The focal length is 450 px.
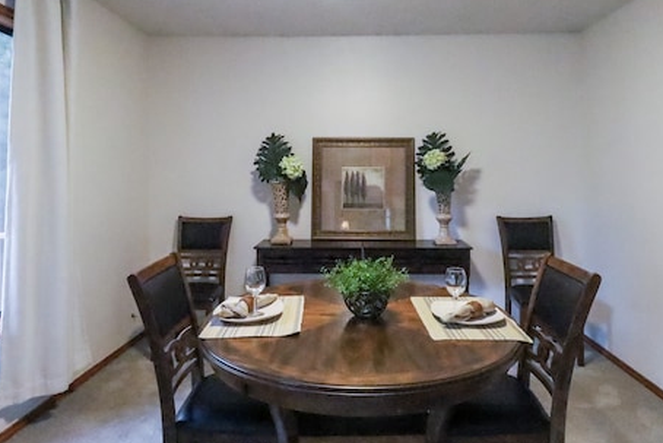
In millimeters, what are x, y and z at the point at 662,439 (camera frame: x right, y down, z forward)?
(1611, 1055, 2168)

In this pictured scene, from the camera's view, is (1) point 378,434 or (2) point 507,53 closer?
(1) point 378,434

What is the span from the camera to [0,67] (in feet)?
8.07

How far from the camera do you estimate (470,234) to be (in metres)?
3.58

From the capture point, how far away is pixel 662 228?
256cm

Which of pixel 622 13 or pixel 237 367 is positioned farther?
pixel 622 13

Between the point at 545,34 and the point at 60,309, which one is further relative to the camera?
the point at 545,34

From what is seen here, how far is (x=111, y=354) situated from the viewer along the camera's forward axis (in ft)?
10.7

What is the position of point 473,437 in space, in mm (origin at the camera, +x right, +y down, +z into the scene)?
(467, 703, 1485)

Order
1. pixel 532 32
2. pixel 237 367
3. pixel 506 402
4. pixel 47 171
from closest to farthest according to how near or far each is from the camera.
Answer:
1. pixel 237 367
2. pixel 506 402
3. pixel 47 171
4. pixel 532 32

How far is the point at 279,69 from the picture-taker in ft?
11.8

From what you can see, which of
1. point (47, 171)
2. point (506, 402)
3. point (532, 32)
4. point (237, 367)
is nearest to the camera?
point (237, 367)

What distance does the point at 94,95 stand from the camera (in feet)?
9.72

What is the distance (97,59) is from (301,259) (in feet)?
6.20

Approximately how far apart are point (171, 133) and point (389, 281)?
106 inches

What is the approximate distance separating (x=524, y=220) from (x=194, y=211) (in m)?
2.60

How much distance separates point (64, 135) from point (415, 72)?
8.08ft

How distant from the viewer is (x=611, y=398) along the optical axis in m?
2.57

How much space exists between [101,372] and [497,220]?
2967 mm

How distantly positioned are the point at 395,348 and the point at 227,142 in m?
2.69

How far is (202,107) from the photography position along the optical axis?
3674 millimetres

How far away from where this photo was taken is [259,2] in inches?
113

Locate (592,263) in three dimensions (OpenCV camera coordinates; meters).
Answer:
(1.98, 0.32, 3.35)
